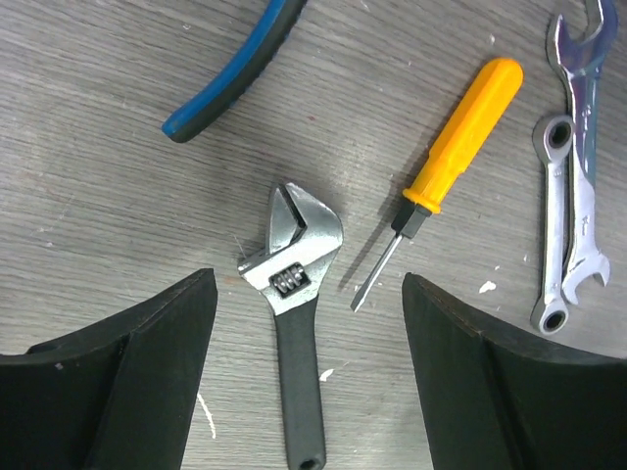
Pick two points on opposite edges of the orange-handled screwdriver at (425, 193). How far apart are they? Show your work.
Real span: about 13.1 cm
Endpoints: (352, 308), (512, 60)
Span in the image = sqrt((512 - 352)^2 + (308 - 60)^2) = 295 px
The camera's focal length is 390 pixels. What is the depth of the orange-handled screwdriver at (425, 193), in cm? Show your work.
Distance from the camera = focal length * real span / span in the image = 390 * 13.1 / 295 = 17.3 cm
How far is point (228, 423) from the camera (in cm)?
21.5
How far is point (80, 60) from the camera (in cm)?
13.4
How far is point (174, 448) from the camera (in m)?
0.106
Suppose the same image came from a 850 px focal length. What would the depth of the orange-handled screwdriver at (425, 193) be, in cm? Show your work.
Distance from the camera = focal length * real span / span in the image = 850 * 13.1 / 295 = 37.7 cm
